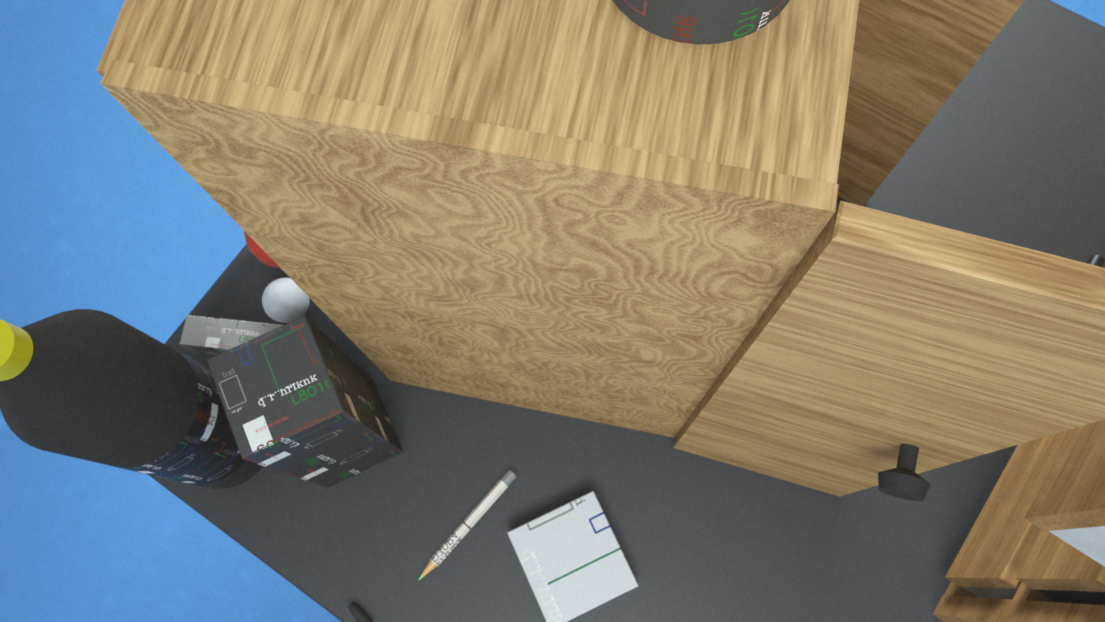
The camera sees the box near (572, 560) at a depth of 67.1 centimetres.
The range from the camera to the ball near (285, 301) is 73.2 centimetres.
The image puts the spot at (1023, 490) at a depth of 63.4 centimetres.
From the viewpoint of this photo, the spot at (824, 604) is 68.5 centimetres away.
